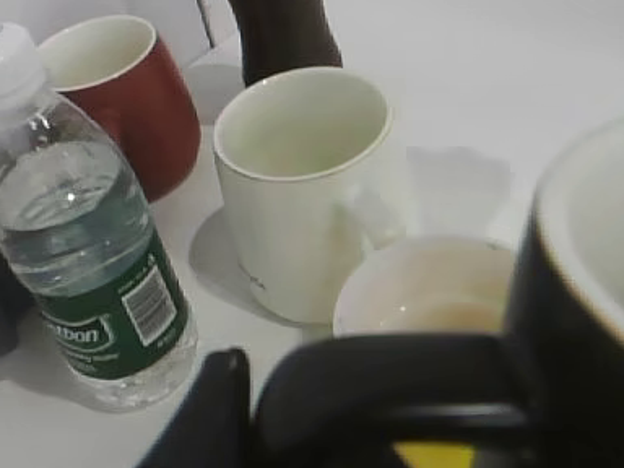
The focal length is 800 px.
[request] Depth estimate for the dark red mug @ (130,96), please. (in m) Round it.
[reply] Roughly 0.42 m.
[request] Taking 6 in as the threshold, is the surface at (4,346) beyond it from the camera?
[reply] Yes
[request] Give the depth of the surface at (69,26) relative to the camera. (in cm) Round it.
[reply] Around 49 cm.
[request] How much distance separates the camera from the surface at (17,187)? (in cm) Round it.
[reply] Close to 28 cm.
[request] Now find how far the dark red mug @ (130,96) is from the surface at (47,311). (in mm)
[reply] Roughly 151 mm.
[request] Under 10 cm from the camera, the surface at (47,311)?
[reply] No
